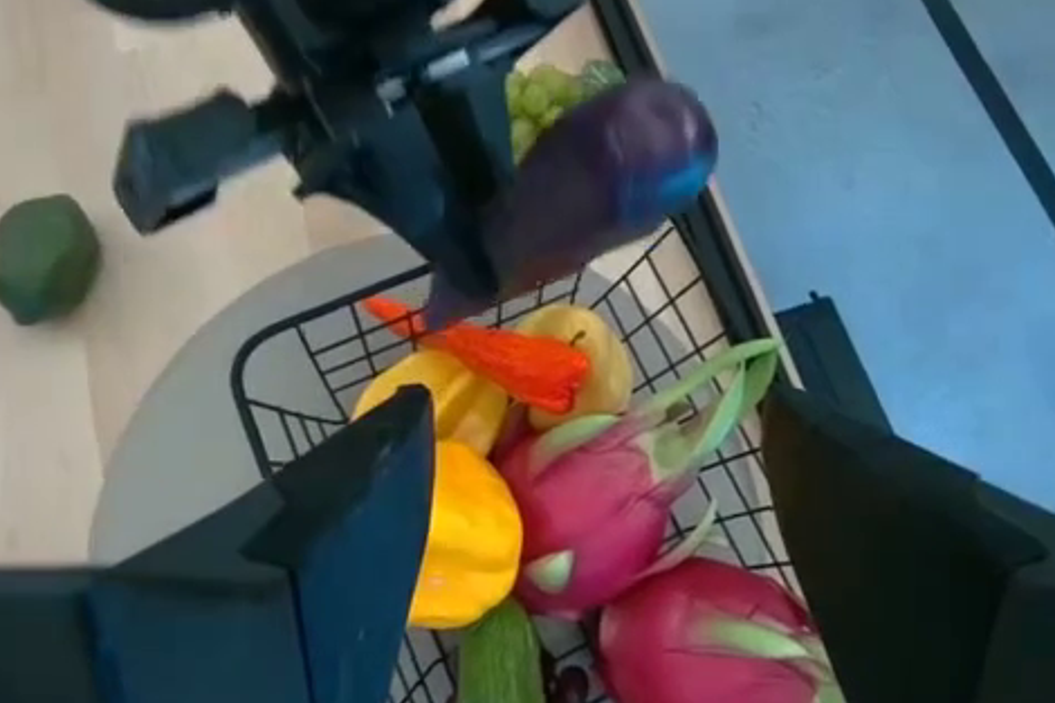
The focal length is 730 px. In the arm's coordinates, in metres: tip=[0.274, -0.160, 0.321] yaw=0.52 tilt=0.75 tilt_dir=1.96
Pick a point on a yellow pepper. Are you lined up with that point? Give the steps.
Yellow pepper: at (476, 528)
Going straight down, the gripper lands at: (475, 535)
Error right in the picture: about 0.000 m
Error up in the picture: about 0.002 m
Picture right, in the arm's axes = (cos(yaw), sin(yaw)) = (cos(0.52), sin(0.52)) = (0.868, 0.497)
Picture up, in the arm's axes = (-sin(yaw), cos(yaw)) = (-0.497, 0.868)
Move = error right * picture right + error up * picture up = 0.000 * (0.868, 0.497) + 0.002 * (-0.497, 0.868) = (-0.001, 0.002) m
Goal = tip + move = (0.274, -0.160) + (-0.001, 0.002) = (0.273, -0.158) m
Distance to move = sqrt((-0.001)^2 + 0.002^2) = 0.002 m
Lined up (within 0.02 m)? 0.002 < 0.02, so yes
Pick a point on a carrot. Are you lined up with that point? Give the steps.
Carrot: at (535, 367)
Going straight down, the gripper lands at: (475, 535)
Error right in the picture: about 0.028 m
Error up in the picture: about 0.079 m
Picture right, in the arm's axes = (cos(yaw), sin(yaw)) = (cos(0.52), sin(0.52)) = (0.868, 0.497)
Picture up, in the arm's axes = (-sin(yaw), cos(yaw)) = (-0.497, 0.868)
Move = error right * picture right + error up * picture up = 0.028 * (0.868, 0.497) + 0.079 * (-0.497, 0.868) = (-0.015, 0.082) m
Goal = tip + move = (0.274, -0.160) + (-0.015, 0.082) = (0.259, -0.078) m
Distance to move = sqrt((-0.015)^2 + 0.082^2) = 0.083 m
Lined up (within 0.02 m)? 0.083 >= 0.02, so no
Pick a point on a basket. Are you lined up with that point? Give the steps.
Basket: at (331, 340)
Going straight down, the gripper lands at: (475, 535)
Error right in the picture: about -0.081 m
Error up in the picture: about 0.119 m
Picture right, in the arm's axes = (cos(yaw), sin(yaw)) = (cos(0.52), sin(0.52)) = (0.868, 0.497)
Picture up, in the arm's axes = (-sin(yaw), cos(yaw)) = (-0.497, 0.868)
Move = error right * picture right + error up * picture up = -0.081 * (0.868, 0.497) + 0.119 * (-0.497, 0.868) = (-0.129, 0.063) m
Goal = tip + move = (0.274, -0.160) + (-0.129, 0.063) = (0.145, -0.097) m
Distance to move = sqrt((-0.129)^2 + 0.063^2) = 0.144 m
Lined up (within 0.02 m)? 0.144 >= 0.02, so no
